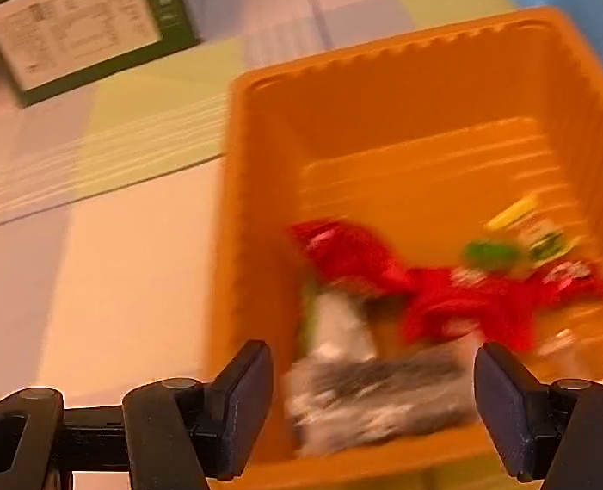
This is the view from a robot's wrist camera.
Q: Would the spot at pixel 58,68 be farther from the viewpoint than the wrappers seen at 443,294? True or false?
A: true
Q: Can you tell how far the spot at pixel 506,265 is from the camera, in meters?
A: 0.31
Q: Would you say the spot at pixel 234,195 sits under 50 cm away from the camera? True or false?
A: true
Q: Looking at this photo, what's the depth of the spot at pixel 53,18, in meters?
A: 0.56
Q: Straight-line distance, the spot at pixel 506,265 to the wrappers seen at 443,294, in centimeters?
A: 4
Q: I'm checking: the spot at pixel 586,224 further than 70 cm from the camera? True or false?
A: false
